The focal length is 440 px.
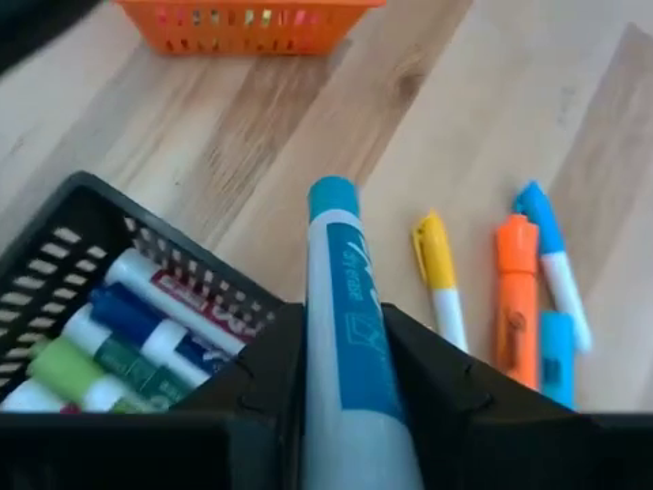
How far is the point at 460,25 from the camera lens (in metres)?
0.251

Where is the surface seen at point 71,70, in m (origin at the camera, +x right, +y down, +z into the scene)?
(-0.120, -0.082, 0.200)

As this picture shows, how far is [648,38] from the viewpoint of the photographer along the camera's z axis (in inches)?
10.92

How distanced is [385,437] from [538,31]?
27.2cm

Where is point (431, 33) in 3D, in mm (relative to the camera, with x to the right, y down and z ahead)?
(57, -116, 246)

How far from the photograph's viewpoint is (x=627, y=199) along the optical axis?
0.836 ft

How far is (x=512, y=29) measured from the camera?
0.258m

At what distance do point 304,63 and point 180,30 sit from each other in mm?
65

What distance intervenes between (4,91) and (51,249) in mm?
98

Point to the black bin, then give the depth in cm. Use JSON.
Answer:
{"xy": [29, 291], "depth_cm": 15.0}

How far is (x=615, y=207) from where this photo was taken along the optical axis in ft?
0.828

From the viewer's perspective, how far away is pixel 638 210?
0.255m

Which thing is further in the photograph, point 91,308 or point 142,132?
point 142,132

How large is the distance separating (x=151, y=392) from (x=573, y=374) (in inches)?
7.47

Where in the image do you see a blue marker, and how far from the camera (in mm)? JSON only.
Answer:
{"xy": [343, 313], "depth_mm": 88}

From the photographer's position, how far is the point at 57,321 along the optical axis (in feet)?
0.569

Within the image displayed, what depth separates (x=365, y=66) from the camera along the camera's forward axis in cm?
23.4

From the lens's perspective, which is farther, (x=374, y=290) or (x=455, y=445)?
(x=374, y=290)

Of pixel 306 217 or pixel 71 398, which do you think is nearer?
pixel 71 398
